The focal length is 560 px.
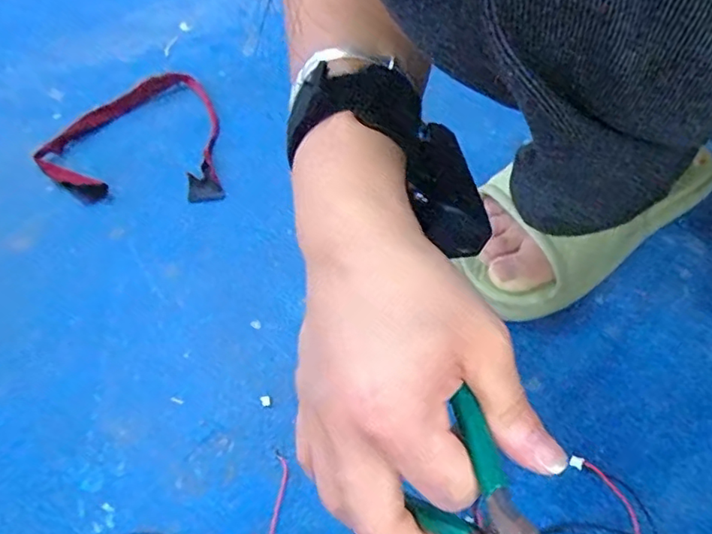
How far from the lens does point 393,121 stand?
0.23 m

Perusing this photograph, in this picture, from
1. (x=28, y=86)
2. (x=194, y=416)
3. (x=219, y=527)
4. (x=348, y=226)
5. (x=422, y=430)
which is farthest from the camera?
(x=28, y=86)

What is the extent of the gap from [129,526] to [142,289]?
0.555 feet

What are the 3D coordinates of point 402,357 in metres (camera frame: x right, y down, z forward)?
(0.015, 0.029, 0.180)

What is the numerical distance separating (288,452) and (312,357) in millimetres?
150

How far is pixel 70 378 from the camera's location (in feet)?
1.25

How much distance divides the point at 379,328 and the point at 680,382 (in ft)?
0.90

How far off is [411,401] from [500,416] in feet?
0.12

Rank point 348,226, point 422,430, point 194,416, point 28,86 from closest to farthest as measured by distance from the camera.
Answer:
1. point 422,430
2. point 348,226
3. point 194,416
4. point 28,86

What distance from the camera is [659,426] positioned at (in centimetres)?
34.2

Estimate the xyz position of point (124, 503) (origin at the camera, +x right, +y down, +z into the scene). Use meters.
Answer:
(-0.135, 0.138, 0.328)

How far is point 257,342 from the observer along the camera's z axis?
39.2 cm

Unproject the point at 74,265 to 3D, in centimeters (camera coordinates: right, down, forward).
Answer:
(-21.9, -0.1, 44.2)

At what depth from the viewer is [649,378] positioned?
363 mm

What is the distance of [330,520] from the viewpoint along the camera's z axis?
1.041 ft

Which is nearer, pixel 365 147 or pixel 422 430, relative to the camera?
pixel 422 430

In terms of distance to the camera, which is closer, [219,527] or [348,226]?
[348,226]

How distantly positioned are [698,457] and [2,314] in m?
0.47

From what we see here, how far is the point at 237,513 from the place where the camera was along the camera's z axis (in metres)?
0.32

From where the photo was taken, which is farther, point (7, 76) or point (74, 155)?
point (7, 76)

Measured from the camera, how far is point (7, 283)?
16.89 inches

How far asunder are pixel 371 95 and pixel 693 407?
28.6 centimetres

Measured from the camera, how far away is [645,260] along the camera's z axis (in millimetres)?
416
